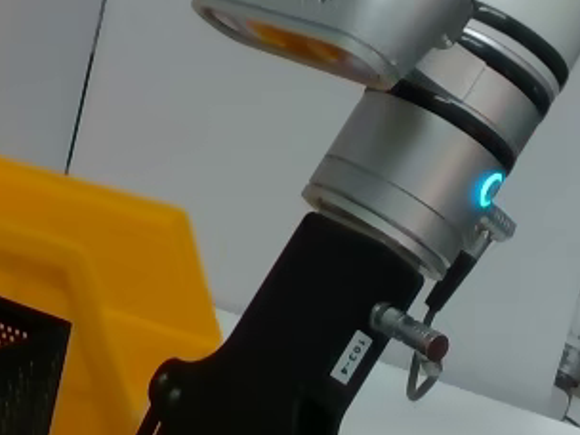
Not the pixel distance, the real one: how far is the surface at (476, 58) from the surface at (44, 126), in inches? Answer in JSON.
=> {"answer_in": 22.3}
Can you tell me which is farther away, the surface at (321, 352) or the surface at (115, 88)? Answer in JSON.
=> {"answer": "surface at (115, 88)"}
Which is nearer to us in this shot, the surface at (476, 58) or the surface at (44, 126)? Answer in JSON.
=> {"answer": "surface at (476, 58)"}
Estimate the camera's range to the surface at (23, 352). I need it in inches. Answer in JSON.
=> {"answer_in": 14.1}
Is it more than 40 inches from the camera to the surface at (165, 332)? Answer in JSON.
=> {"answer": false}
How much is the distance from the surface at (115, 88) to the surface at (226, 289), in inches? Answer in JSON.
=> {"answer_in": 7.2}
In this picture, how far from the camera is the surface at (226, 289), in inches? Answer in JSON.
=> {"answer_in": 36.0}
